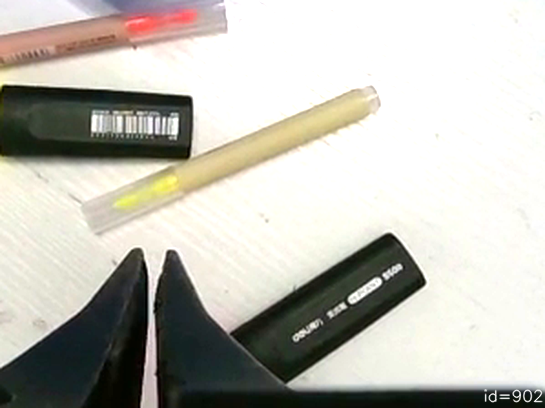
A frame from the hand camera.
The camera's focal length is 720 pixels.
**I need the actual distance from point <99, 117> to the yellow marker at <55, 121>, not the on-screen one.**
Estimated: 16 millimeters.

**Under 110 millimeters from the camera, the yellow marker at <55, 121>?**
No.

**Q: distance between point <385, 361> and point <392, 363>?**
Around 3 millimeters, point to point.

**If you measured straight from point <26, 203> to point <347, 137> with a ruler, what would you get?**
About 128 millimeters.

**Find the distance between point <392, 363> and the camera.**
It's 283 millimeters away.

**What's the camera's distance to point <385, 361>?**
Around 282 millimeters.

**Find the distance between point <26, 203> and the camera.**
Approximately 274 millimeters.

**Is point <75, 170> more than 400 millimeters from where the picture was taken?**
No.

